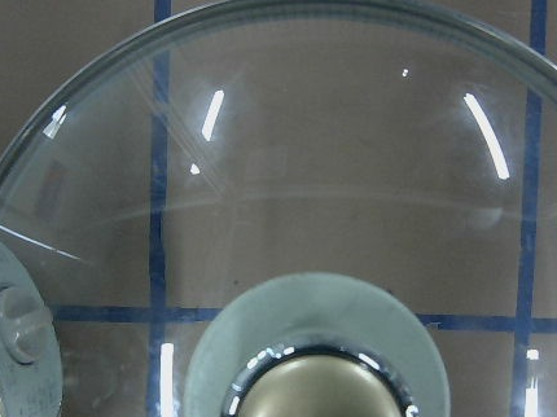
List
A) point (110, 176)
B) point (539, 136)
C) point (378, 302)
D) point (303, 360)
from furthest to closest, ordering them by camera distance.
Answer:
1. point (539, 136)
2. point (110, 176)
3. point (378, 302)
4. point (303, 360)

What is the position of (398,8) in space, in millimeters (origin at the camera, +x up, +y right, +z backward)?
(61, 36, -188)

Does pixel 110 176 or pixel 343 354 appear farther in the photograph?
pixel 110 176

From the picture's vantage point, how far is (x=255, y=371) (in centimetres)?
13.8

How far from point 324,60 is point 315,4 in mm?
157

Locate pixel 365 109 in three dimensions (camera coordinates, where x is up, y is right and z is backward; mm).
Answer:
(59, 52, -365)

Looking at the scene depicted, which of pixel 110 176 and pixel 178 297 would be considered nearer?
pixel 110 176

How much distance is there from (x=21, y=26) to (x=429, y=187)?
0.894 ft

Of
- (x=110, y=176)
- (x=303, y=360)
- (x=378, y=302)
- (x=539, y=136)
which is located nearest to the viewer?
(x=303, y=360)

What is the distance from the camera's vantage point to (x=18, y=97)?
377 millimetres

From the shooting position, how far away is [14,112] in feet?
1.235

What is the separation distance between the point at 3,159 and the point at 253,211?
0.205 meters

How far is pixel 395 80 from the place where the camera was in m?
0.340

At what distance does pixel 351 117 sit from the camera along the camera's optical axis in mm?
370

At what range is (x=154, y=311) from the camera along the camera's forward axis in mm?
376

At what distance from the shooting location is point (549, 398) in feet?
1.259

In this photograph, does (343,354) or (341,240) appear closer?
(343,354)

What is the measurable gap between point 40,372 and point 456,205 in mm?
261

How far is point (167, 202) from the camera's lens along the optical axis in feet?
1.225

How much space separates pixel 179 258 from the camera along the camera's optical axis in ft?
1.242

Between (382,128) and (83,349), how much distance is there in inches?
8.93

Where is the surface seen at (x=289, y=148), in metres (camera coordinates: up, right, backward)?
(0.037, 0.007, -0.373)

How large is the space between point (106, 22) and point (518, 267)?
0.987 ft
